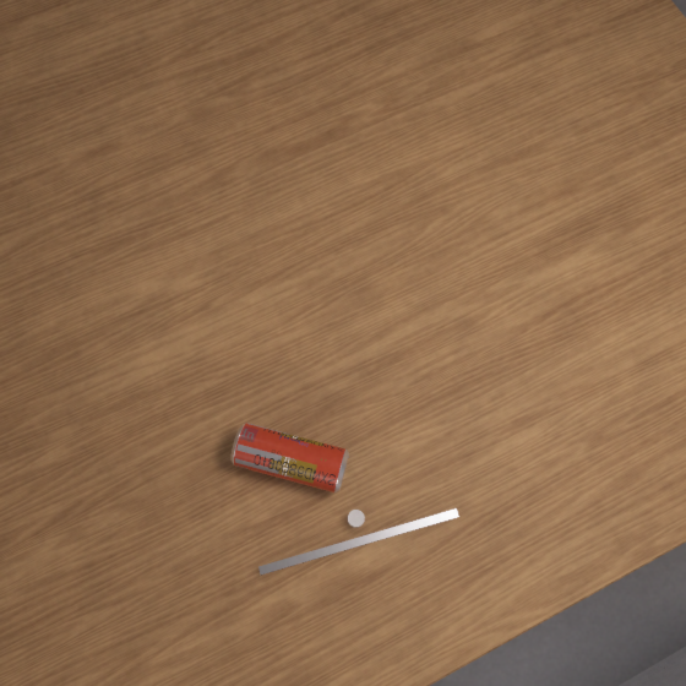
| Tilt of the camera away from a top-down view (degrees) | 18 |
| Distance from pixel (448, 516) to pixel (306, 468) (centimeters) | 18.1 |
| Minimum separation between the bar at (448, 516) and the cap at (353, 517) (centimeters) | 1.2 |
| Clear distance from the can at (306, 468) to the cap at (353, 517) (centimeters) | 2.8 |
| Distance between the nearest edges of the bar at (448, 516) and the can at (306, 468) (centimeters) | 5.7 |
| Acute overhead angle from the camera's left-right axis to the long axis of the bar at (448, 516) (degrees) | 16 |
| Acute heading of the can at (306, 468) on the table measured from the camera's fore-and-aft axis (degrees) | 76 |
